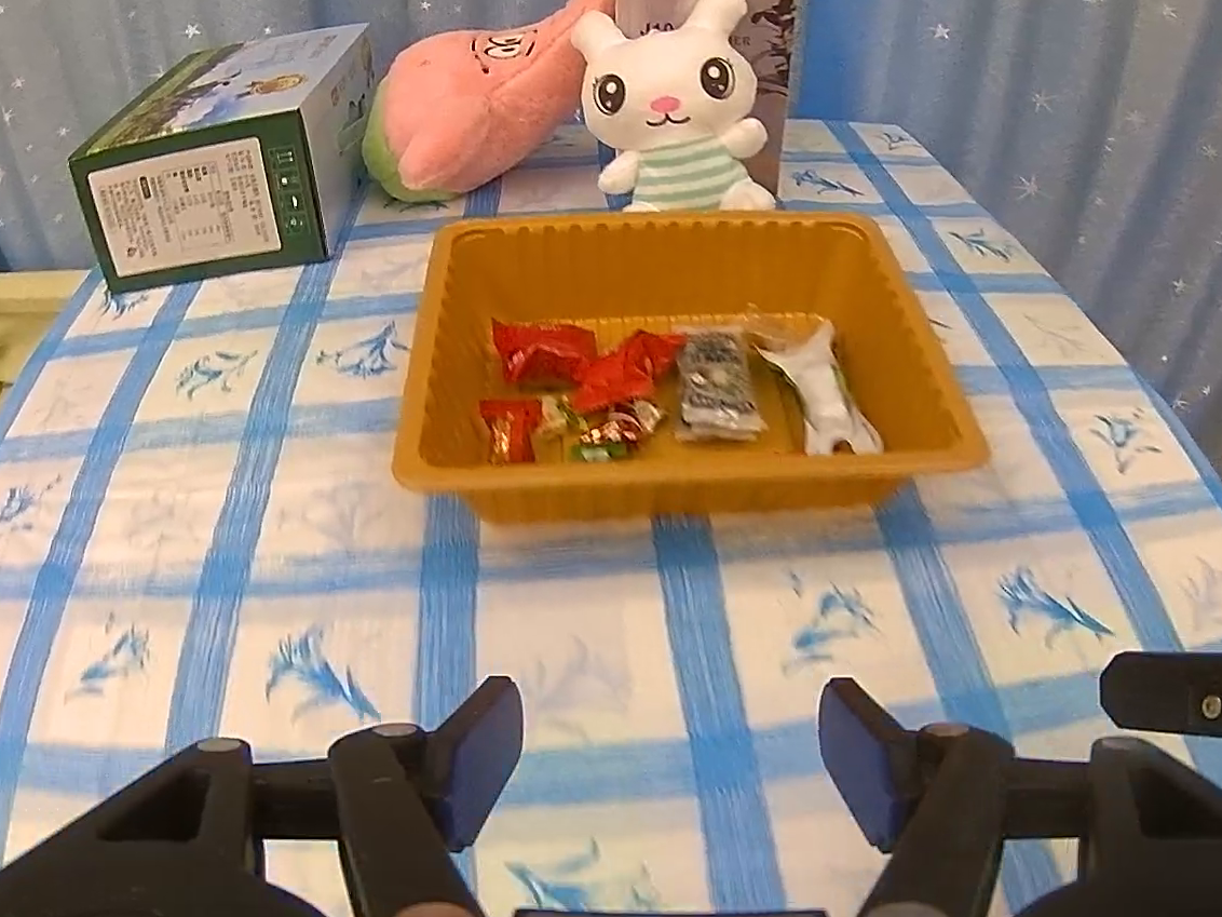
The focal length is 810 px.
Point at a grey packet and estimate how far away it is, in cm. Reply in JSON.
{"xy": [715, 382], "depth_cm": 43.8}
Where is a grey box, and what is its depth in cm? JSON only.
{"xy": [773, 31], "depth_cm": 53.3}
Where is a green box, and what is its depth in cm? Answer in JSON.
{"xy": [223, 160], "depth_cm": 47.7}
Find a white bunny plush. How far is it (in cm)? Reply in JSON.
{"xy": [677, 110], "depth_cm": 50.3}
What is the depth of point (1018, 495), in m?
0.429
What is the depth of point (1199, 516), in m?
0.421
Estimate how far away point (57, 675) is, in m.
0.316
